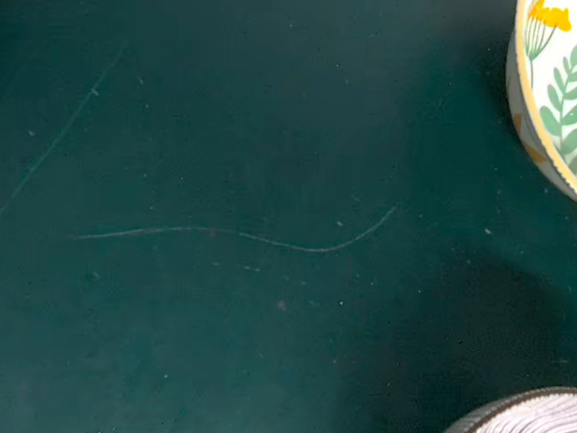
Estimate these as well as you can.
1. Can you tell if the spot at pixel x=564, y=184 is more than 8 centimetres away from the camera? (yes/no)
Yes
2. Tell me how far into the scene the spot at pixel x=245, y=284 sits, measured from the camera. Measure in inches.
8.5 inches
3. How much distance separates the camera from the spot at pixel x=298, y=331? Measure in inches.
8.5 inches
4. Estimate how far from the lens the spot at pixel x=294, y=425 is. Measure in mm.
212 millimetres
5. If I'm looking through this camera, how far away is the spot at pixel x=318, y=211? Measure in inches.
8.8 inches
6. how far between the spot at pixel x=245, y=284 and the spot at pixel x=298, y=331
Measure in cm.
2.4 centimetres
